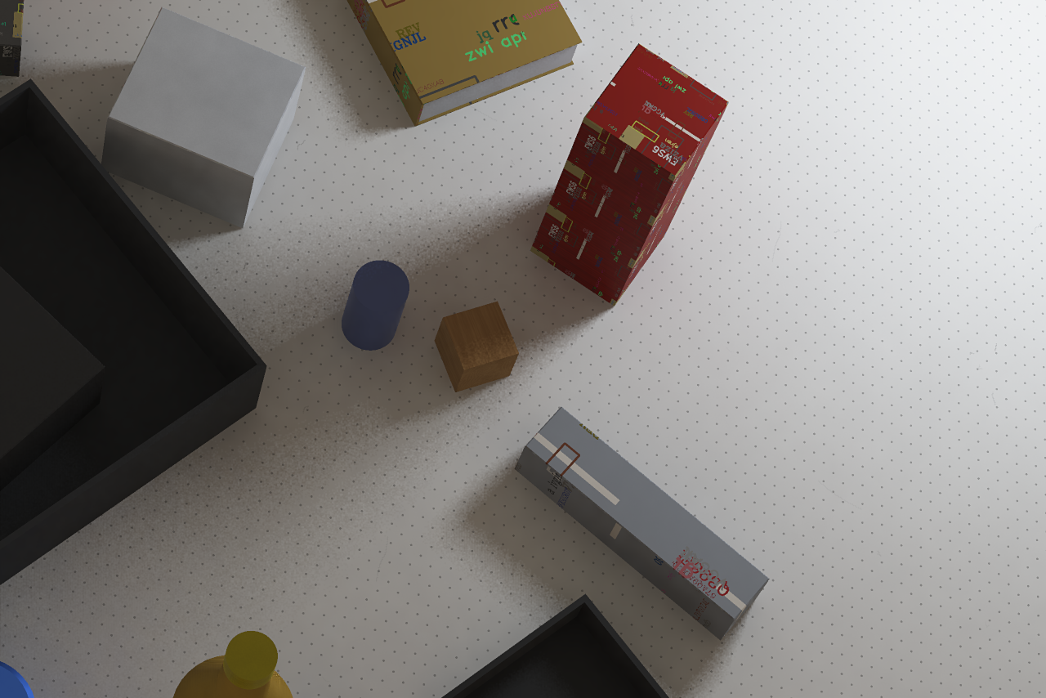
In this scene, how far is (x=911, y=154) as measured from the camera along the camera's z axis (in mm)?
2608

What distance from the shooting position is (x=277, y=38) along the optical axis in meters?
2.558

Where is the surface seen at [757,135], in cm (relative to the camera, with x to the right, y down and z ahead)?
(17.0, -15.5, 259.3)

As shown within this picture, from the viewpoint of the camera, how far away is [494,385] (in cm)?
248.1

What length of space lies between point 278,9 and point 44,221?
24.0cm

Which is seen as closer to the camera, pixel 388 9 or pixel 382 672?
pixel 382 672

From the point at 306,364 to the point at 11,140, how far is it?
10.18 inches

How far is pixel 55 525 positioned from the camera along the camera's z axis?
2.340 m

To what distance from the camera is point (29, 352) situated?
2.360m

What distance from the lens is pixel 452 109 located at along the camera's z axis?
2558 mm

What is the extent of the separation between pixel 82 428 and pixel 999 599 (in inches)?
25.24

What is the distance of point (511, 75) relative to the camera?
255.6 cm

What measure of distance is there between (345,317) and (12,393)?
0.809 feet

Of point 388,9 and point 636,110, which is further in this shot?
point 388,9

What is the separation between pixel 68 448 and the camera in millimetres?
2408

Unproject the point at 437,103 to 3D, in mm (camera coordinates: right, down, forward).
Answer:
(-60, -174, 2536)
